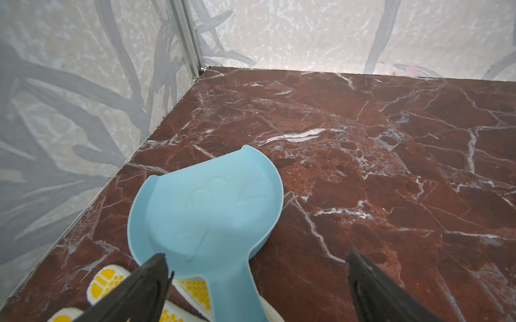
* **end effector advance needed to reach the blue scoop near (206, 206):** 9 cm.
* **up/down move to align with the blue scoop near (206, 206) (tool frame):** Down 4 cm.
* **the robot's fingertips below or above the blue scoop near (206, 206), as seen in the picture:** Below.
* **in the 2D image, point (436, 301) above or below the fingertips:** Below.
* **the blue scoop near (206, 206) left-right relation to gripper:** Left.
